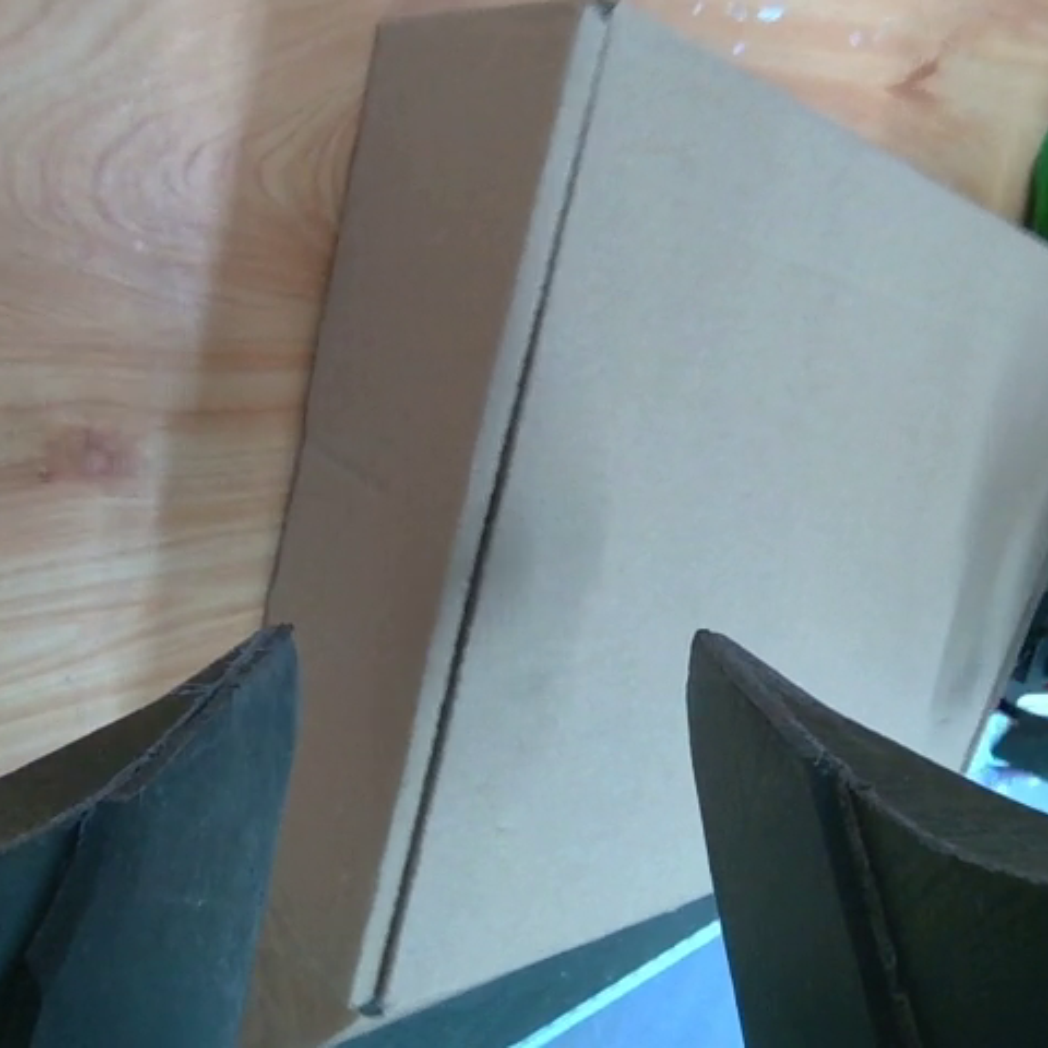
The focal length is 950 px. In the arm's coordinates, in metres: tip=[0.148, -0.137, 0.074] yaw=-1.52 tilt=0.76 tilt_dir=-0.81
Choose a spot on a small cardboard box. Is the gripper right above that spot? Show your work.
Small cardboard box: at (717, 380)
Going straight down, the gripper lands at: (415, 589)
Gap right in the picture ≈ 0.063 m
Gap up in the picture ≈ 0.030 m
Picture right, in the arm's axes = (cos(yaw), sin(yaw)) = (cos(-1.52), sin(-1.52)) = (0.051, -0.999)
Picture up, in the arm's axes = (-sin(yaw), cos(yaw)) = (0.999, 0.051)
Move = gap right × picture right + gap up × picture up = 0.063 × (0.051, -0.999) + 0.030 × (0.999, 0.051) = (0.033, -0.061) m
Target = tip + move = (0.148, -0.137) + (0.033, -0.061) = (0.181, -0.198) m
Distance to move = √(0.033² + (-0.061)²) = 0.069 m
Lined up (within 0.02 m)? 0.069 ≥ 0.02, so no
